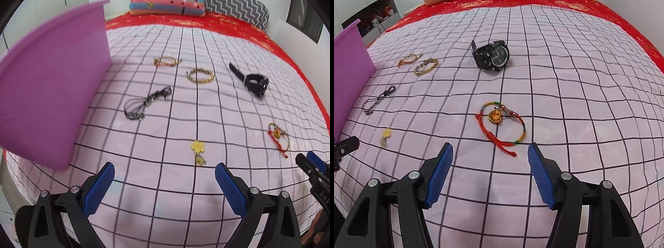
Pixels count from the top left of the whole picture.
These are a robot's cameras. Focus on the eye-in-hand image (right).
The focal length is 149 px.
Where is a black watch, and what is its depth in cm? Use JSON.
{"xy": [492, 55], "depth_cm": 24.3}
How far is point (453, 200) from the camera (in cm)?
14.8
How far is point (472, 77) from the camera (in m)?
0.268
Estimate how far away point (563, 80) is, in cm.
23.3
